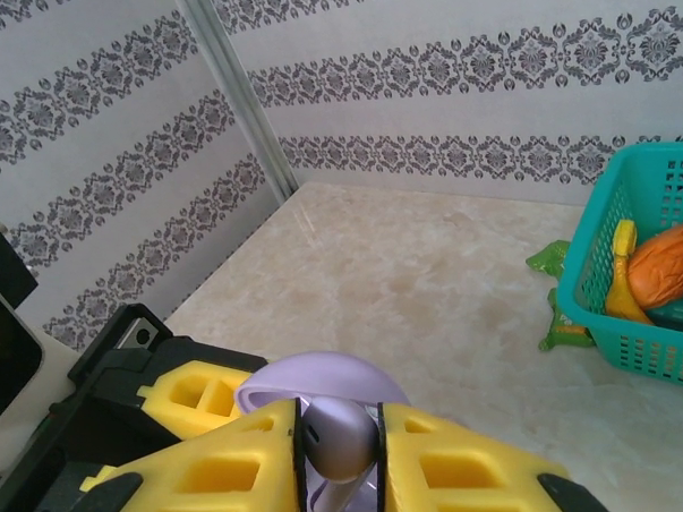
Prompt: Is it the case that pixel [612, 153] is closer to the camera than pixel [284, 237]?
Response: Yes

Prompt: How far away does pixel [445, 80] sit from the point where this was shot? Round it. Say it as you would aloud.
Response: Twenty-three inches

Prompt: How much distance separates the camera from pixel [386, 70]? Round it. Say it as you would aloud.
Response: Twenty-five inches

Prompt: Guess how far pixel [281, 340] is from the lens. Round it. Say it as you would aloud.
Response: Twenty-four inches

Prompt: Can you tell how far pixel [520, 411] is from the camera? Round it. Say it as you would aloud.
Response: Seventeen inches

